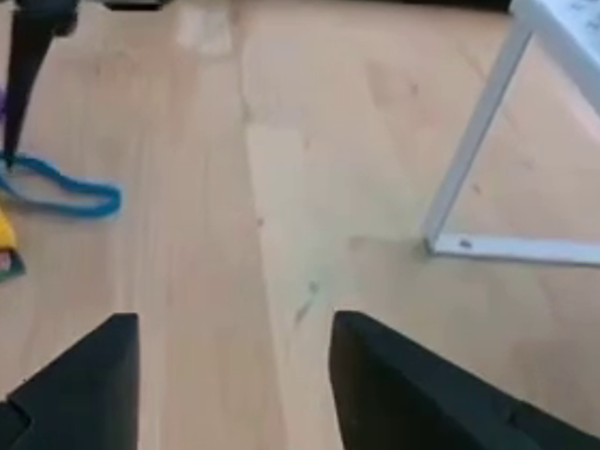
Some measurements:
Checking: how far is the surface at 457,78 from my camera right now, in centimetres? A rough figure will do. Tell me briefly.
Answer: The camera is separated from the surface at 457,78 by 53 centimetres.
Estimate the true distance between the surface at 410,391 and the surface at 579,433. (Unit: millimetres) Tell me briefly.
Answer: The 3D distance between the surface at 410,391 and the surface at 579,433 comes to 17 millimetres.
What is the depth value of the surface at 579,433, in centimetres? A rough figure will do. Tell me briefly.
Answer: From the lens, the surface at 579,433 is about 7 centimetres away.
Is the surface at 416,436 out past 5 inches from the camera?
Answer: no
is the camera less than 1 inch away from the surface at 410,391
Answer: no
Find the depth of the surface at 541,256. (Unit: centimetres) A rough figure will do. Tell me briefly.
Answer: The surface at 541,256 has a depth from the camera of 39 centimetres.
